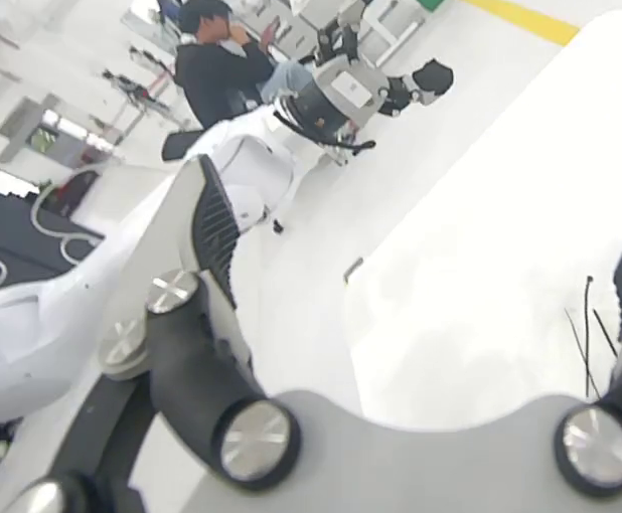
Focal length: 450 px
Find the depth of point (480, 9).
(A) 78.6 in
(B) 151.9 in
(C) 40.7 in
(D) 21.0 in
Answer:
A
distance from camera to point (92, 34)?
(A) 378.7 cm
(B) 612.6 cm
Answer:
B
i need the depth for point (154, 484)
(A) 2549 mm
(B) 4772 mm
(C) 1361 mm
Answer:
A
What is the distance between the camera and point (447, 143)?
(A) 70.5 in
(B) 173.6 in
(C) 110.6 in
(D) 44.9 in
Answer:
A
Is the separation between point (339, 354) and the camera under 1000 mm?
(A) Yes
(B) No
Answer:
B
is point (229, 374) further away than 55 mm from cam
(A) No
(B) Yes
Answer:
B
